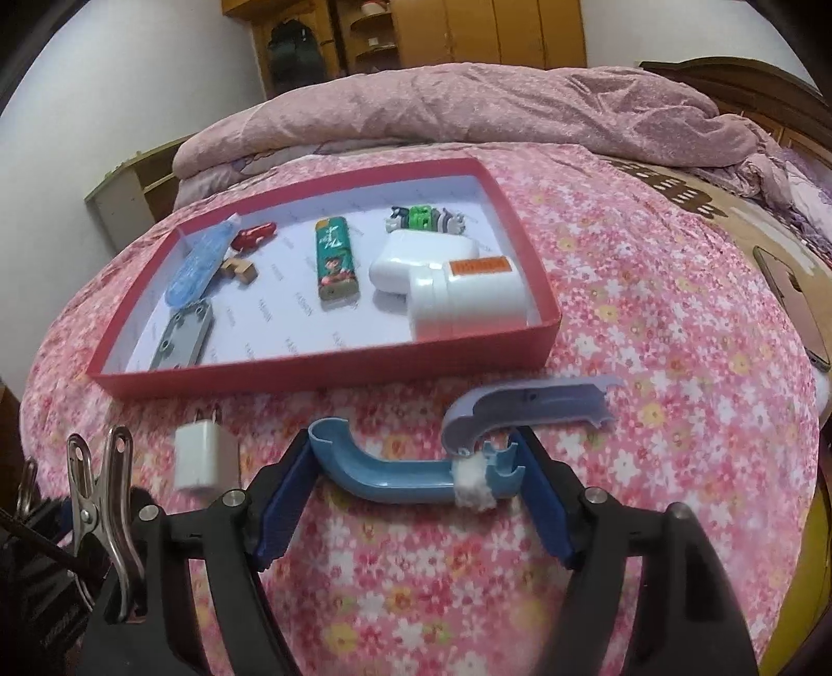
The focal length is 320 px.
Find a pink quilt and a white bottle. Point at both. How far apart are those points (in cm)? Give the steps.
Pink quilt: at (374, 590), depth ≈ 9.1 cm
White bottle: at (455, 299), depth ≈ 11.4 cm
Gap in the image plane ≈ 10.9 cm
Depth gap = 11.4 − 9.1 = 2.3 cm
Distance = √(gap in the image plane² + depth gap²) = √(10.9² + 2.3²) = 11.1 cm
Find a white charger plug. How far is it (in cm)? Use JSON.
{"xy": [206, 451], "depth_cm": 10.4}
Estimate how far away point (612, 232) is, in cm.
16.8
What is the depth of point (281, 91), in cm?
222.4
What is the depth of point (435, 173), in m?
0.221
